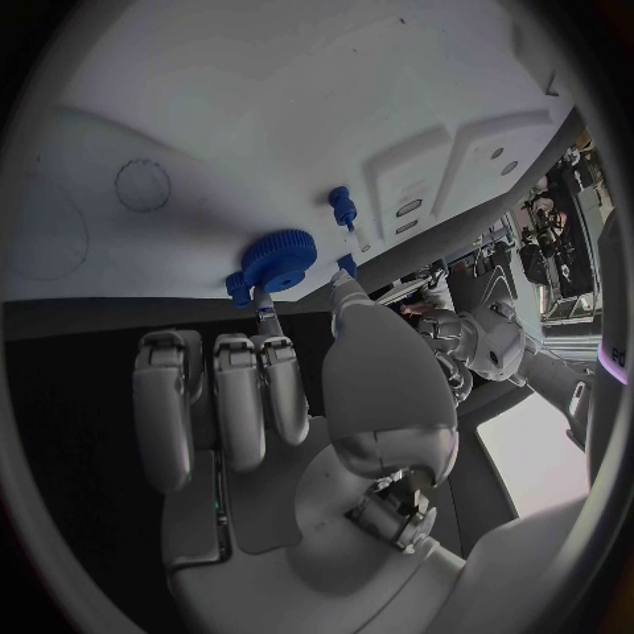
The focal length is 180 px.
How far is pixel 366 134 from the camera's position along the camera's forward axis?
0.207ft

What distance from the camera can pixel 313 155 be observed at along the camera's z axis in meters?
0.07

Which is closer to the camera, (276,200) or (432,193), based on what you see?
(276,200)

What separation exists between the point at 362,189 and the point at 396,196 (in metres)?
0.03

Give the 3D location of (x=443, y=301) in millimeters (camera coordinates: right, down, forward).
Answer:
(1161, -105, 1327)

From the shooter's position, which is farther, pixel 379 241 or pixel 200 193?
pixel 379 241

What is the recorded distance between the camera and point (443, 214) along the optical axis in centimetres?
16.1

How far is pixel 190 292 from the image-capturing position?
13.1 centimetres

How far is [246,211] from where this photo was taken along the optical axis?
0.277 ft

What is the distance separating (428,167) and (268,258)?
11.5 cm

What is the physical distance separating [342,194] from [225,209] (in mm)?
65

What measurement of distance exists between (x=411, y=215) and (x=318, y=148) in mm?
115

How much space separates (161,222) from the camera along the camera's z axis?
0.06m

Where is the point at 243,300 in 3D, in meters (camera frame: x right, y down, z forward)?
(-0.058, -0.011, 0.143)

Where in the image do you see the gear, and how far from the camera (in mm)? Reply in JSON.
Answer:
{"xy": [278, 258], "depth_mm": 119}

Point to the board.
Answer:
(264,119)

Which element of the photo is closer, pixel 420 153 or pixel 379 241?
pixel 420 153

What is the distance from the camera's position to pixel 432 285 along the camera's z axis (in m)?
1.26

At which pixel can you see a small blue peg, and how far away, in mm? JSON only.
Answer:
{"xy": [344, 204], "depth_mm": 94}

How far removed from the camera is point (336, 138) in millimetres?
62
